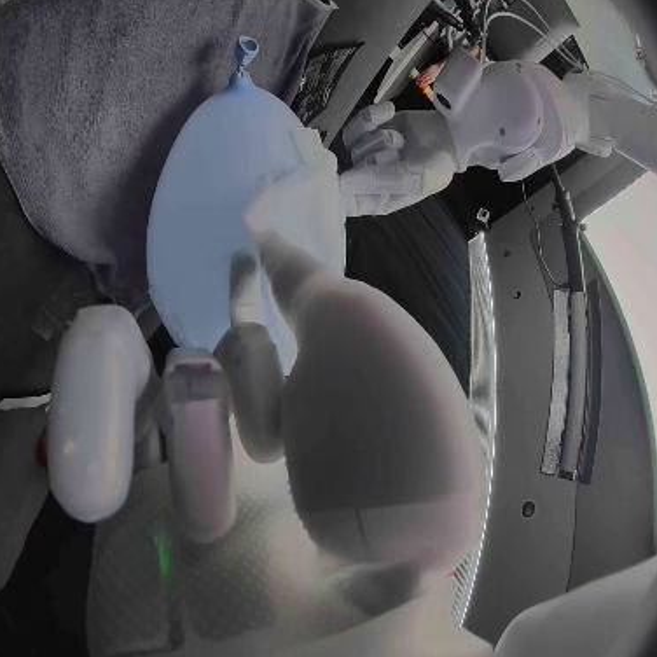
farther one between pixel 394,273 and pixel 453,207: Pixel 453,207
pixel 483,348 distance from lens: 5.6 feet
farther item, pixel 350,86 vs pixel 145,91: Pixel 350,86
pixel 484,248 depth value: 7.3 feet
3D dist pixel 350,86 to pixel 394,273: 3.3 feet
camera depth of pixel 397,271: 4.5 feet
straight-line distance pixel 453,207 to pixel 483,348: 4.3 feet
